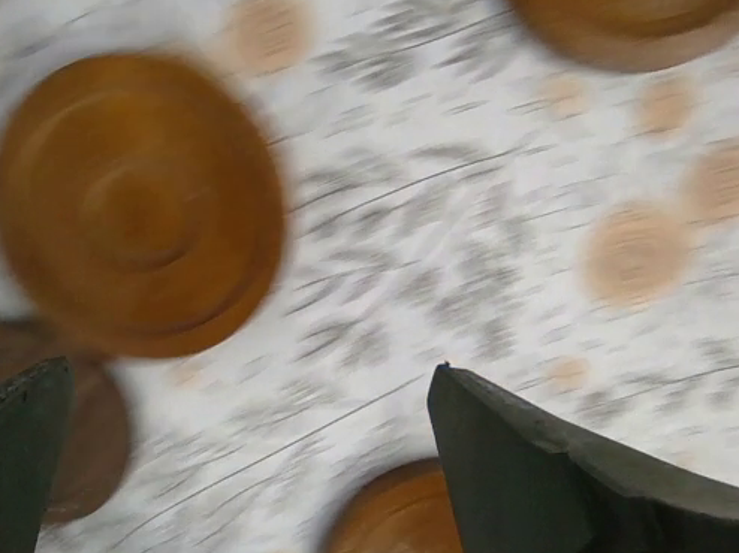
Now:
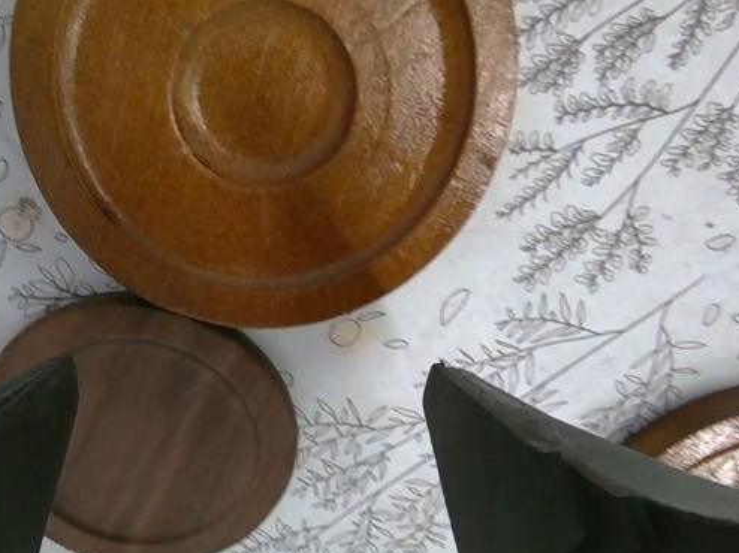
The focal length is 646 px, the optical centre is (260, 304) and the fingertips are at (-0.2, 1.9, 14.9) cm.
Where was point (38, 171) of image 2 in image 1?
[0, 231]
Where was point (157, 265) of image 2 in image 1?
[60, 306]
